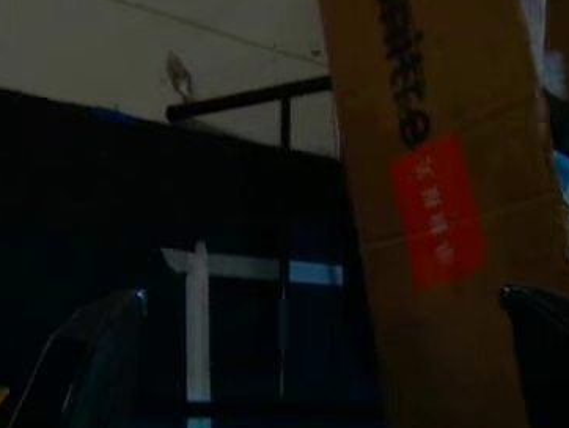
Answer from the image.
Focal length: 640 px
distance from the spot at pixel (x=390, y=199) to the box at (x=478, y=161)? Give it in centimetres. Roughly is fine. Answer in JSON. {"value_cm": 9}
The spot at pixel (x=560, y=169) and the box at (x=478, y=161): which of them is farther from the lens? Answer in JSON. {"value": "spot at pixel (x=560, y=169)"}
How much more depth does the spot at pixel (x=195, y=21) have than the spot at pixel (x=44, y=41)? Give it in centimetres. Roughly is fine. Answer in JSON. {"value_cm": 14}
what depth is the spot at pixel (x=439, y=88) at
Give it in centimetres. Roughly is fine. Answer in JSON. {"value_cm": 45}
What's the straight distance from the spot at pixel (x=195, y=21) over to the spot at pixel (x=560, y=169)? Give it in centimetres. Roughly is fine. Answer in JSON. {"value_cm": 65}
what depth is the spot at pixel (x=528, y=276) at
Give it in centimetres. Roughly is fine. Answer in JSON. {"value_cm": 40}
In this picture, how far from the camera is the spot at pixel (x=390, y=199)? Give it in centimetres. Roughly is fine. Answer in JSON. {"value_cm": 49}
